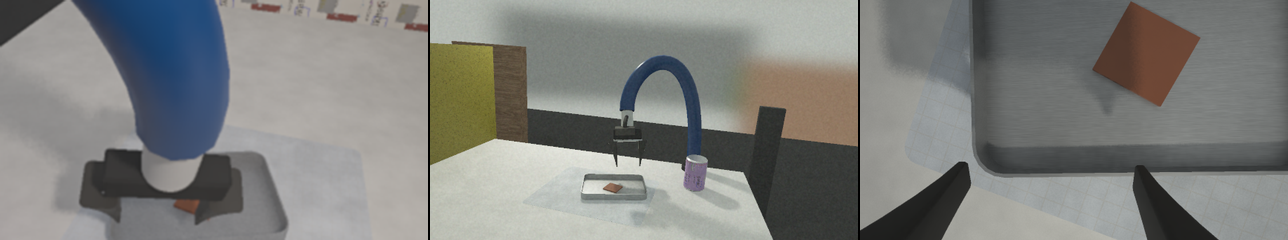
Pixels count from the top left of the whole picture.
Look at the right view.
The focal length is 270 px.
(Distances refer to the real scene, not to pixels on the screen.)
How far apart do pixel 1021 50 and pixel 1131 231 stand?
0.140 meters

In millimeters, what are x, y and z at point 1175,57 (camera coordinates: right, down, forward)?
(63, -39, 166)

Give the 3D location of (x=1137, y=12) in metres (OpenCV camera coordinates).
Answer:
(0.040, -0.068, 0.168)

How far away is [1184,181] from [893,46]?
22.0cm

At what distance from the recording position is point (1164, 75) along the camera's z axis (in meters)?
0.166

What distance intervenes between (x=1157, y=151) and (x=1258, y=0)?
11.4 cm

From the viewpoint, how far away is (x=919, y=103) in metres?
0.187

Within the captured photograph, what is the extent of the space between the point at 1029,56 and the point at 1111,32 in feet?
0.185

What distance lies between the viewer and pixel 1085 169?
0.557ft

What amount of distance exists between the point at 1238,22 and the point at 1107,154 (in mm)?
117

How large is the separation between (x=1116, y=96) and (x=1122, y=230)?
8.9 cm

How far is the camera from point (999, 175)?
0.527 feet

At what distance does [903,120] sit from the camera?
188 millimetres

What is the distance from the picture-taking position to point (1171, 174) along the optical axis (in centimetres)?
15.2

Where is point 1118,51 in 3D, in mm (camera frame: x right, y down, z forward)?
(28, -44, 169)

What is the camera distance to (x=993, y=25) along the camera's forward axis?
18.0 centimetres

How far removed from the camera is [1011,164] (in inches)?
7.02

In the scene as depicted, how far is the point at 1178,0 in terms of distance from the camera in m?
0.170
